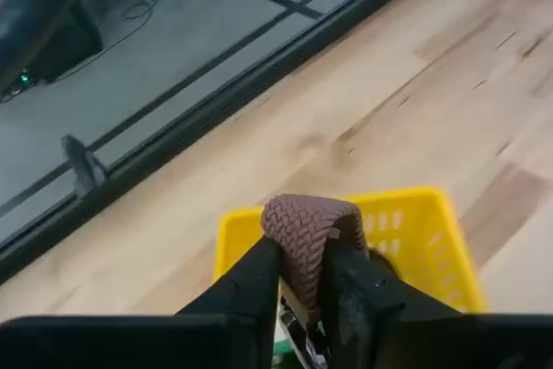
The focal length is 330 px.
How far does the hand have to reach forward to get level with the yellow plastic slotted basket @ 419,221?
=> approximately 5.1 centimeters
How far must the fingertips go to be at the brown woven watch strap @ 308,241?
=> approximately 1.9 centimeters
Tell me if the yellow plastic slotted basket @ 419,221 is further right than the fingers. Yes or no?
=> yes
